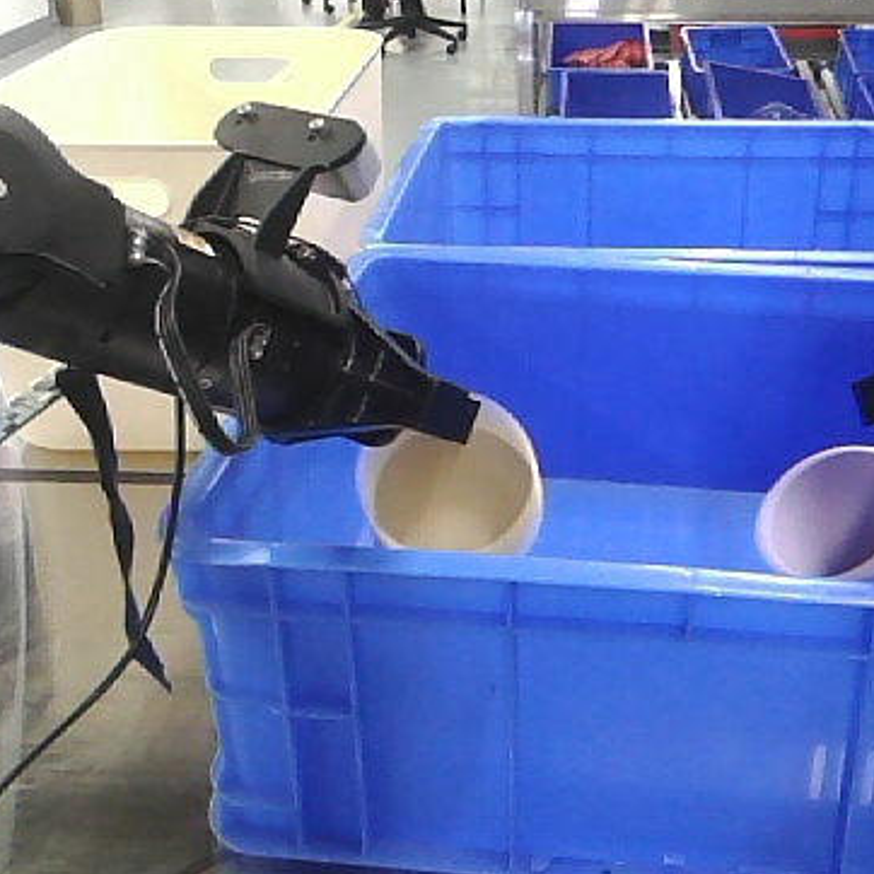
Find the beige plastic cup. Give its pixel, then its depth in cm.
(452, 496), 60.1 cm
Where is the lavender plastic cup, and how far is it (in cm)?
(826, 505), 60.6 cm
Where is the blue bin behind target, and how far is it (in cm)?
(464, 182), 105.3 cm
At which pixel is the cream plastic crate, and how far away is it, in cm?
(141, 105), 108.3 cm
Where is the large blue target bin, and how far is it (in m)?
(628, 711), 0.484 m
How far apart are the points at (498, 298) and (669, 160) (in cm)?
35.0
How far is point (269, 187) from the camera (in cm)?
43.8
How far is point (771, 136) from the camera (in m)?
1.020
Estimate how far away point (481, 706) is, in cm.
49.1
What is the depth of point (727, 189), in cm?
104.2
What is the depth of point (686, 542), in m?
0.737
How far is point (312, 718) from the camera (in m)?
0.496
